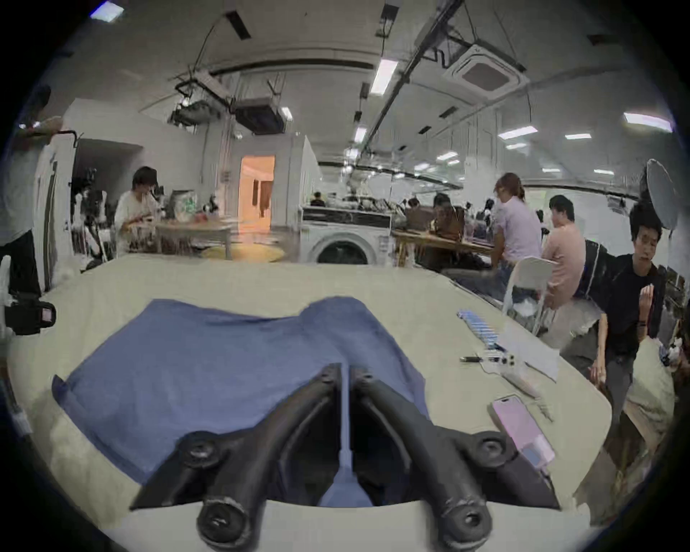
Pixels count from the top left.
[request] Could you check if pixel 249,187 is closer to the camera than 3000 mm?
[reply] No.
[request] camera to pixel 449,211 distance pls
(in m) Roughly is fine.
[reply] Depth: 1.30 m.
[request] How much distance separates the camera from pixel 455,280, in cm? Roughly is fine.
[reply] The depth is 122 cm.
